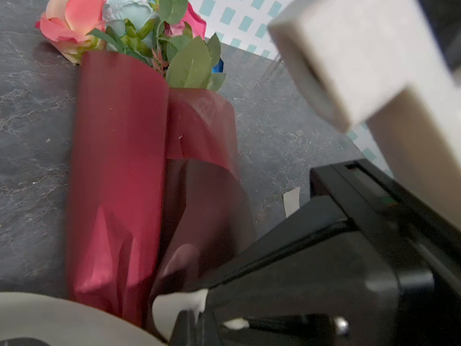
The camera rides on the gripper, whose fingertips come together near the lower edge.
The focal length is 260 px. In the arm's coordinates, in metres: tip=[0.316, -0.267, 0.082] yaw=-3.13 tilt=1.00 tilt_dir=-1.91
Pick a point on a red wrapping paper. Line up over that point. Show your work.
Red wrapping paper: pixel (160, 221)
Going straight down, the gripper lands at: (164, 325)
Gap right in the image ≈ 0.002 m
Gap up in the image ≈ 0.048 m
Image right, in the arm's axes = (cos(yaw), sin(yaw)) = (cos(-3.13), sin(-3.13)) = (-1.000, -0.012)
Image up, in the arm's axes = (-sin(yaw), cos(yaw)) = (0.012, -1.000)
Move = gap right × image right + gap up × image up = 0.002 × (-1.000, -0.012) + 0.048 × (0.012, -1.000) = (-0.001, -0.048) m
Target = tip + move = (0.316, -0.267) + (-0.001, -0.048) = (0.315, -0.315) m
Distance to move = √((-0.001)² + (-0.048)²) = 0.048 m
Lined up to begin with (within 0.02 m)? 0.048 ≥ 0.02, so no
